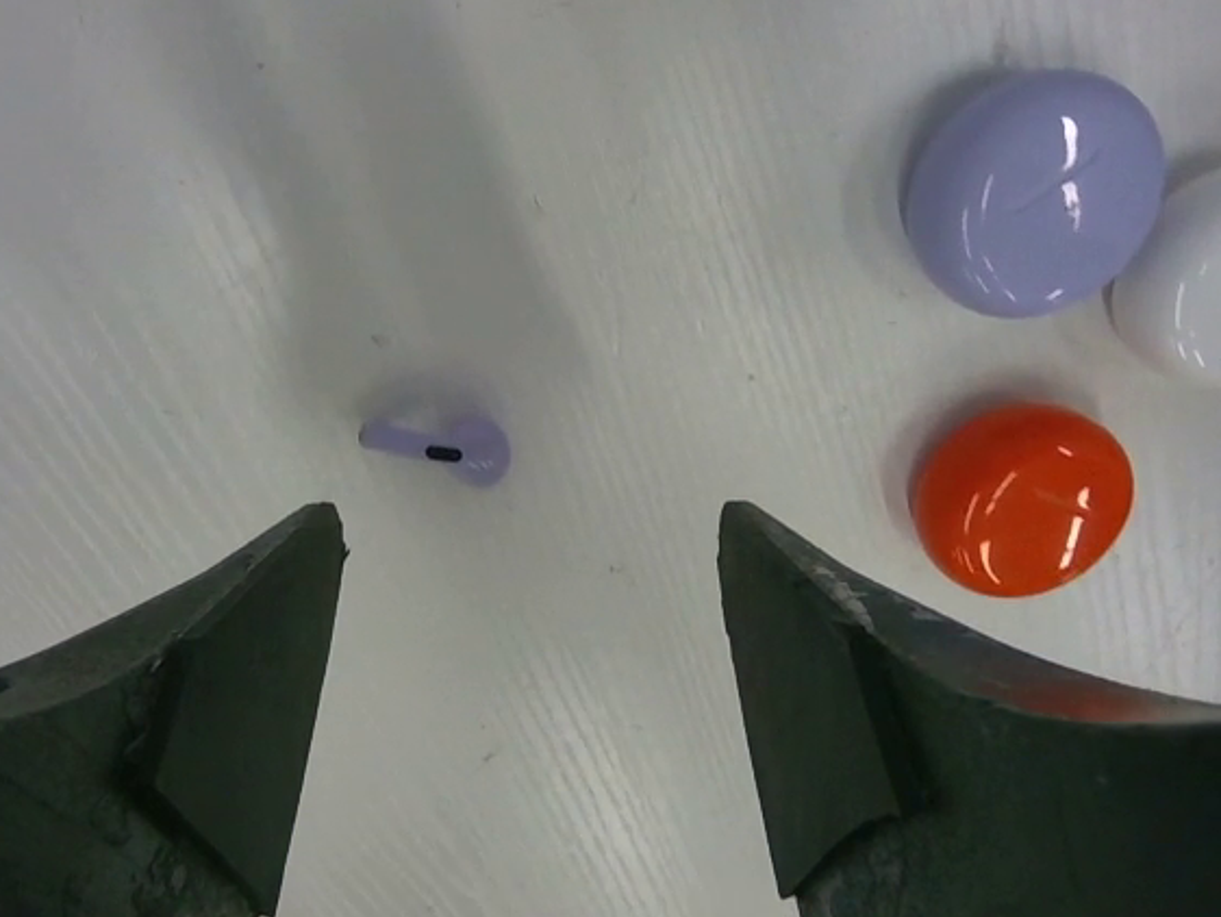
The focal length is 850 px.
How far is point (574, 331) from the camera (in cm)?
18.4
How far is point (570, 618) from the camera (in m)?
0.21
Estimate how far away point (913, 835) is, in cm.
7.3
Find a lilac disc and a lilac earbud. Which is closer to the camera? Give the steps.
Lilac disc: pixel (1035, 192), depth ≈ 16.2 cm
Lilac earbud: pixel (474, 450), depth ≈ 18.9 cm
Comparison: 16.2 < 18.9
Closer to the camera: lilac disc
